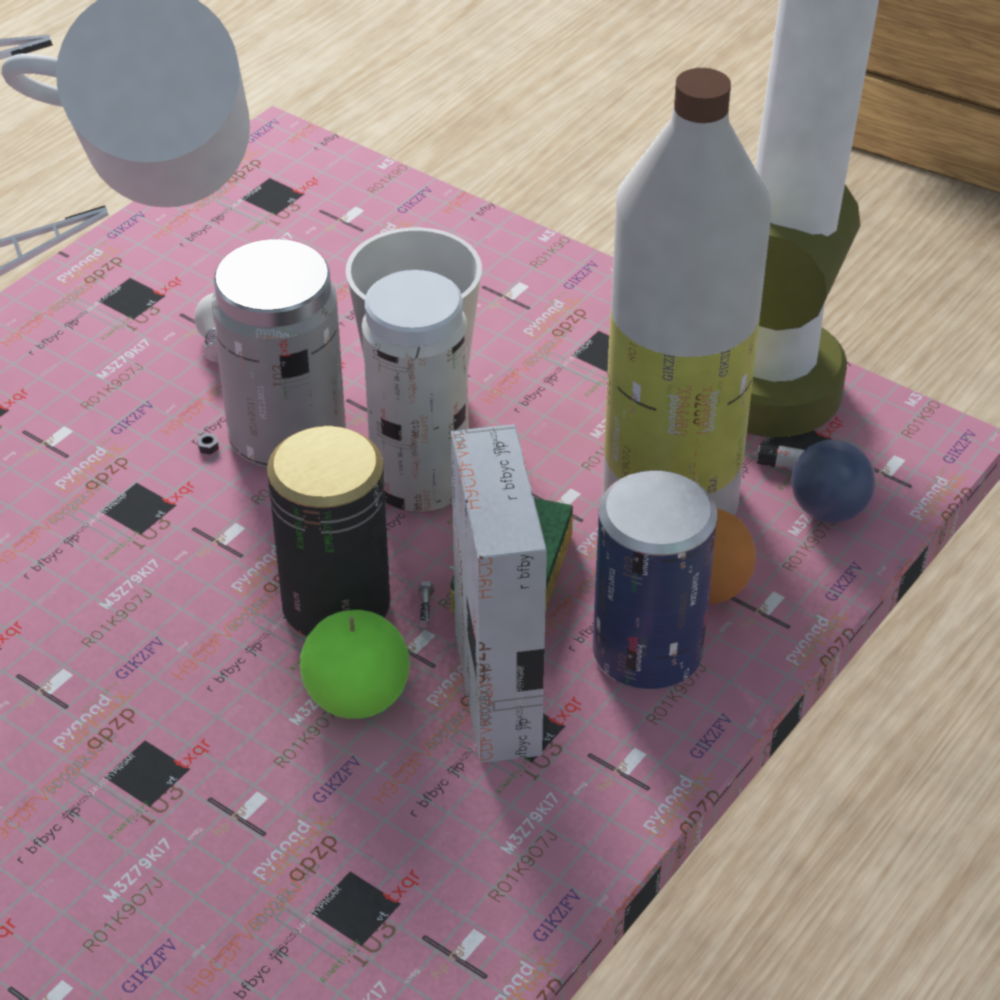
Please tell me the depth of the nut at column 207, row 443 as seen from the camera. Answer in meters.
1.37 metres
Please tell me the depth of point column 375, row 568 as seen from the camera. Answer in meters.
1.21 metres
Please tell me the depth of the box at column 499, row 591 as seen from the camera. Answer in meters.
1.08 metres
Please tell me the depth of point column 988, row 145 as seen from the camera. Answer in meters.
2.95 metres
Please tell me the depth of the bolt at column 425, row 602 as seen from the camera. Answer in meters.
1.26 metres
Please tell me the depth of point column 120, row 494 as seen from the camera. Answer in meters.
1.34 metres
